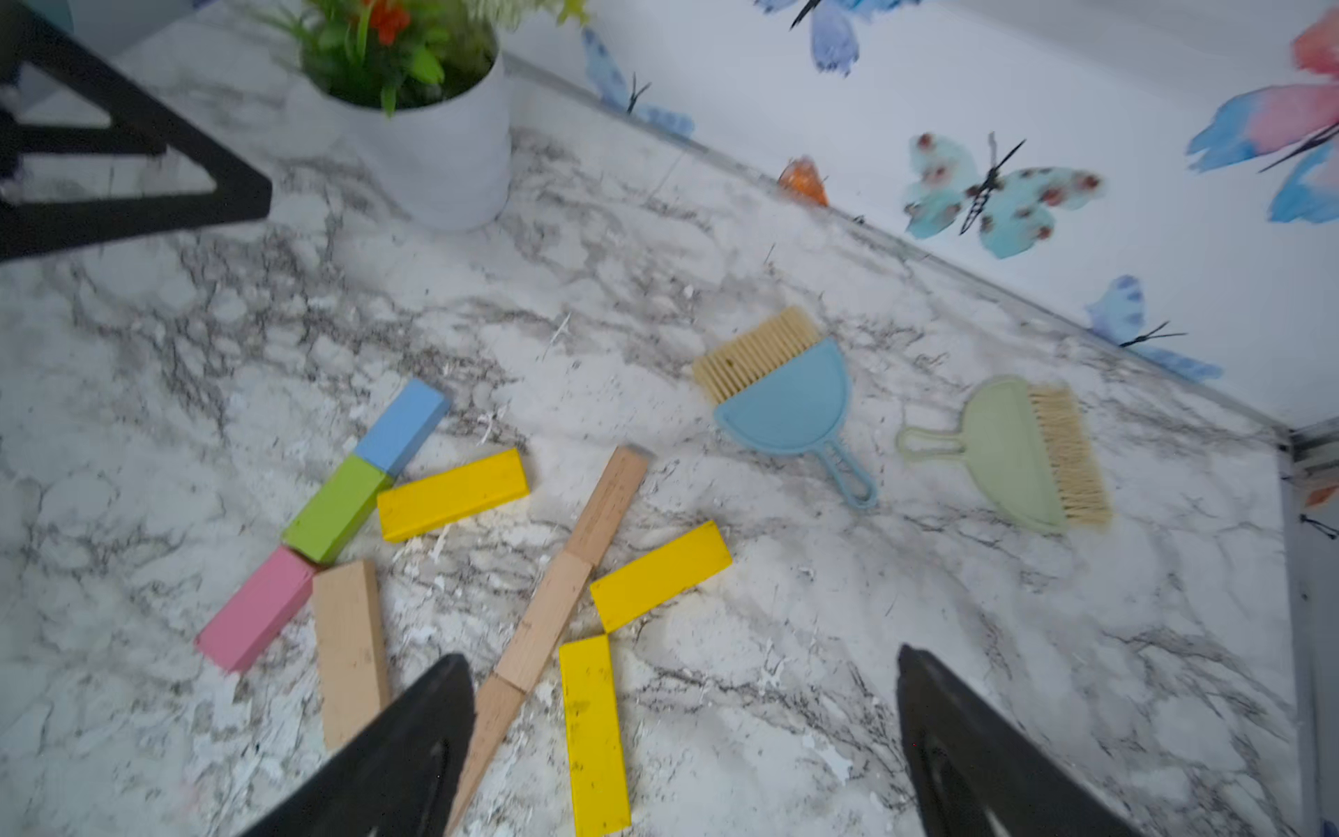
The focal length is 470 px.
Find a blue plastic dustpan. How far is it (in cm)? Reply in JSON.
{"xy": [788, 413], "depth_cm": 36.6}
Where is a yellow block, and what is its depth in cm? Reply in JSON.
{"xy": [690, 559], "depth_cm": 30.9}
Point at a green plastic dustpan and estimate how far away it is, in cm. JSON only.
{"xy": [997, 443], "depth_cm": 37.4}
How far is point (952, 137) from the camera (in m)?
0.391
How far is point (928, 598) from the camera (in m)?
0.329
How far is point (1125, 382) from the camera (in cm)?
41.8
